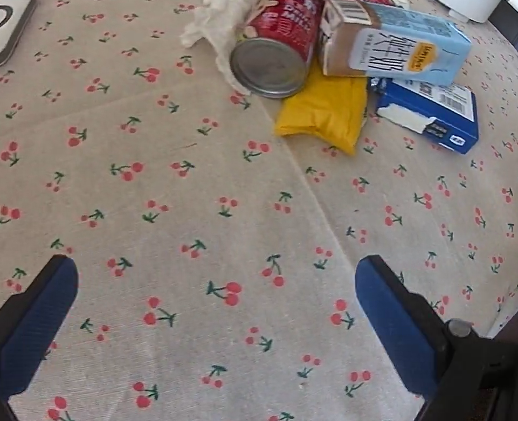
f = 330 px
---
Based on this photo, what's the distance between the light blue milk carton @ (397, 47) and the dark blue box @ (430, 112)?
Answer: approximately 5.8 cm
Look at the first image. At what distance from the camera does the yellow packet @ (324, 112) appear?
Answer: approximately 20.8 cm
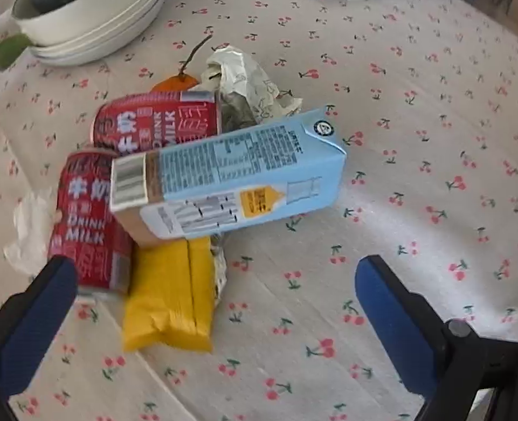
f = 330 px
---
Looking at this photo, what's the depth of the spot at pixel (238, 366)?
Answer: approximately 18.3 cm
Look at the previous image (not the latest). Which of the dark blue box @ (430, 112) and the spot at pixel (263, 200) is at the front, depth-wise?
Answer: the spot at pixel (263, 200)
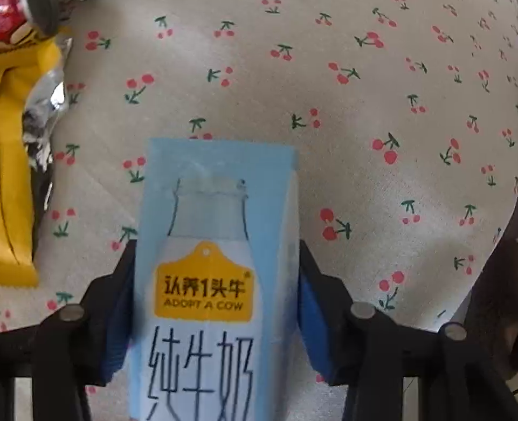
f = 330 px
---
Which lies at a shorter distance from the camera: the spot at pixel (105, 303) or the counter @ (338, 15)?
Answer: the spot at pixel (105, 303)
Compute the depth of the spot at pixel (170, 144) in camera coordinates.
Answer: approximately 9.9 cm
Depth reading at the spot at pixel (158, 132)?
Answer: approximately 13.9 cm
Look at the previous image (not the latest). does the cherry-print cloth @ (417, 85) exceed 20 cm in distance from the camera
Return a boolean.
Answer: true
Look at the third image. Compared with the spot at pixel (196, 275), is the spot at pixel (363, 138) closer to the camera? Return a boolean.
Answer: false
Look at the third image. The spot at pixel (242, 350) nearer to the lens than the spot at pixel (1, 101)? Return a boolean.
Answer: true
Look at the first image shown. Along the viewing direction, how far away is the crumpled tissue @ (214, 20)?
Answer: approximately 19.4 cm
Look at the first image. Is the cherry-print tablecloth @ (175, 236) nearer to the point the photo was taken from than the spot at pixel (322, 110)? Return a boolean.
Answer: true
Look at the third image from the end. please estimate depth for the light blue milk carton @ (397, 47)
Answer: approximately 19.5 cm
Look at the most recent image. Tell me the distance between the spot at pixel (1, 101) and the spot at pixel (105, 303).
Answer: approximately 10.8 cm
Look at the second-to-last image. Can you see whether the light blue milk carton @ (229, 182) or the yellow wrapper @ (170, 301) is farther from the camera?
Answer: the yellow wrapper
